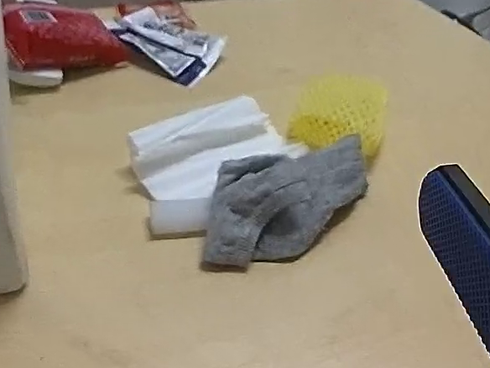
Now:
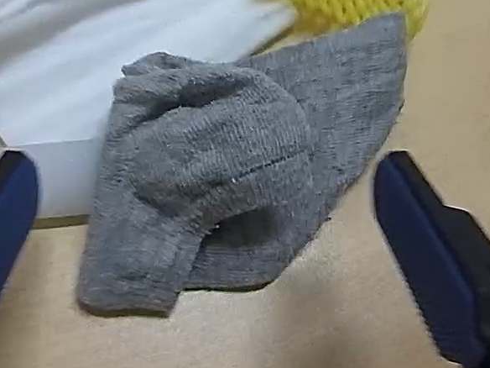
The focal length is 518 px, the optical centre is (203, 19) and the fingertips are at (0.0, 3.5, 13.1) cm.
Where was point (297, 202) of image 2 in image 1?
[306, 209]
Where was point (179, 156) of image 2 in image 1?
[250, 187]
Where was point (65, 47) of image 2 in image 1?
[189, 164]
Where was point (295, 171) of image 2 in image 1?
[303, 191]
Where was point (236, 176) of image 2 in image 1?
[275, 190]
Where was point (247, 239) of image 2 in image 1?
[284, 232]
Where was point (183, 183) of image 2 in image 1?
[252, 197]
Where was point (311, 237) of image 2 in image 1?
[319, 240]
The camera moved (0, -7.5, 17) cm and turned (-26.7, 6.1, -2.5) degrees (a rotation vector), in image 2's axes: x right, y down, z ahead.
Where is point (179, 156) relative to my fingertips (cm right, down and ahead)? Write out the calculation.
In image 1: (250, 187)
Lens distortion: small
Without the rotation = (250, 187) rotated by (26.7, -6.1, 2.5) degrees = (191, -60)
Parallax in y = -60 − 156 = -216 px
Pixels from centre = -60 − 19 = -79 px
Depth = (focal length × move down − pixels from centre × move ahead) ÷ parallax = (518 × (-7.5) − (-79) × 17) ÷ (-216) = (-3885 − (-1343)) ÷ (-216) = -2542 ÷ (-216) = 11.8 cm
Right of the camera = (x − centre x) × depth ÷ focal length = (179 − 203) × 11.8 ÷ 518 = -0.5 cm
Down from the camera = (y − centre y) × depth ÷ focal length = (156 − 19) × 11.8 ÷ 518 = 3.1 cm
From the fingertips = (right, down, depth) − fingertips = (-0.5, 3.1, 11.8) − (0.0, 3.5, 13.1) = (-0.5, -0.4, -1.3) cm
Between the fingers? yes
